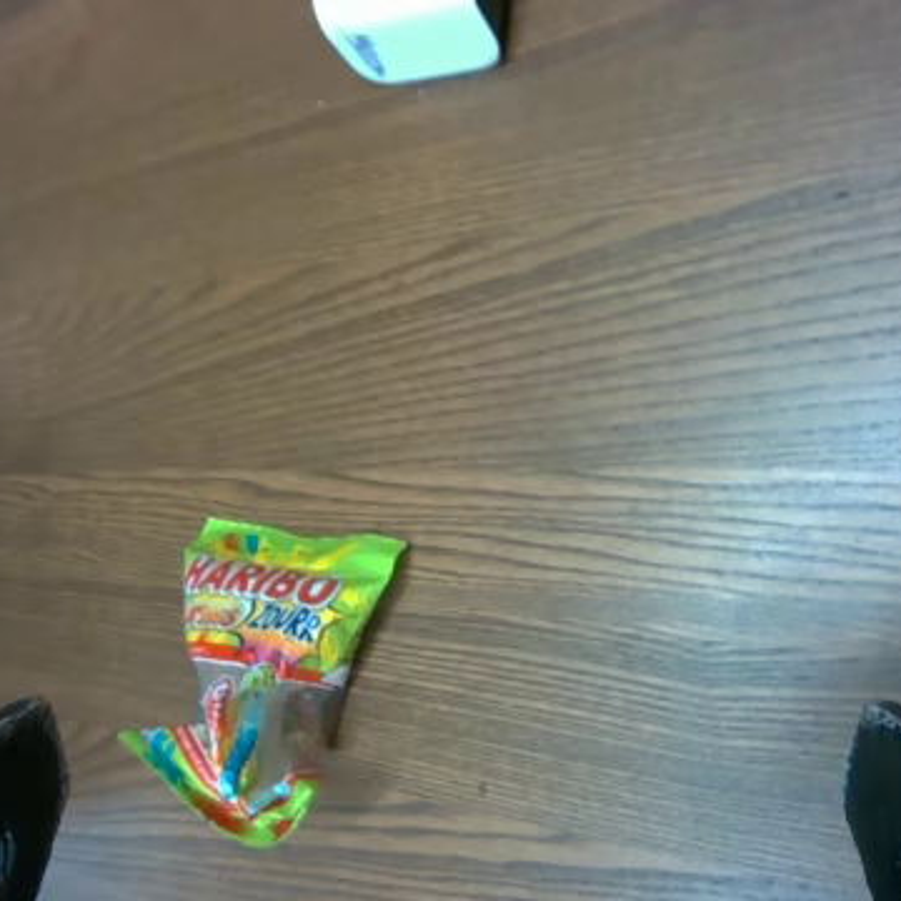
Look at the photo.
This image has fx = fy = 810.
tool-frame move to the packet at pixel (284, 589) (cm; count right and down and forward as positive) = -8.5, 16.3, 26.9
